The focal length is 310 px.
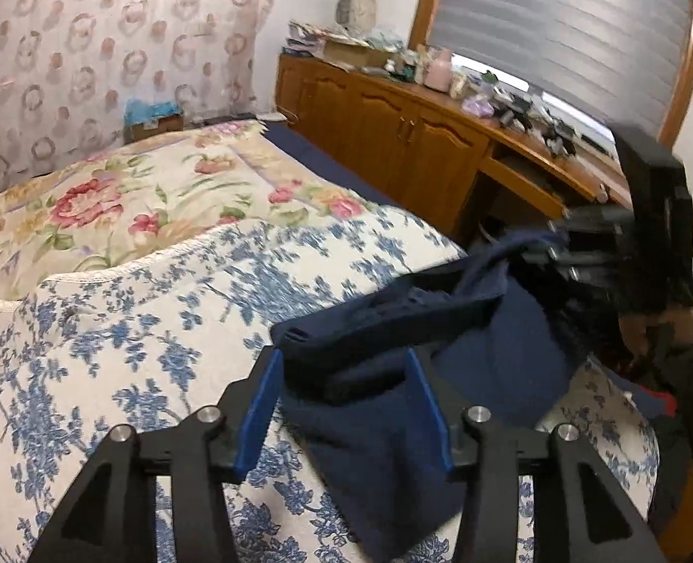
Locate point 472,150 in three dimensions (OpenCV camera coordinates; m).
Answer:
(0.508, -0.521, 1.106)

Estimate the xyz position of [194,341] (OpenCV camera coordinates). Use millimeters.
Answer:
(-112, 44, 209)

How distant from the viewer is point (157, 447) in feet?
0.203

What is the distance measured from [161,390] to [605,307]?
299 millimetres

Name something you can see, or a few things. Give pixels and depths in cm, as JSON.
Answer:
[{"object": "pink-flowered blanket", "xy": [110, 190], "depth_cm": 74.1}, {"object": "wooden cabinet", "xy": [400, 139], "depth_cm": 133.4}]

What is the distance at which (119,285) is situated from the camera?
0.511 metres

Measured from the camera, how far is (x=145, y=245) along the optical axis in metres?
0.614

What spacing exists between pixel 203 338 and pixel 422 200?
1.340 meters

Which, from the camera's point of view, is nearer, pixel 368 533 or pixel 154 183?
pixel 368 533

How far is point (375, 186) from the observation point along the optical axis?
5.188ft

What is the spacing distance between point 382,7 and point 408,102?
3.086 feet

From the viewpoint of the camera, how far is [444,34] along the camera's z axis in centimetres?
130.8

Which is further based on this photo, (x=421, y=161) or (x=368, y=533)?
(x=421, y=161)

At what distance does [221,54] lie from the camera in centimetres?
139.0

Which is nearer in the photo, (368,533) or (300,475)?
(368,533)

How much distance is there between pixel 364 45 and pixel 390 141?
0.544 m

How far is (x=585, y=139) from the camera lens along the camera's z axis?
101.7cm

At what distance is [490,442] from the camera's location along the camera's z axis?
0.063m
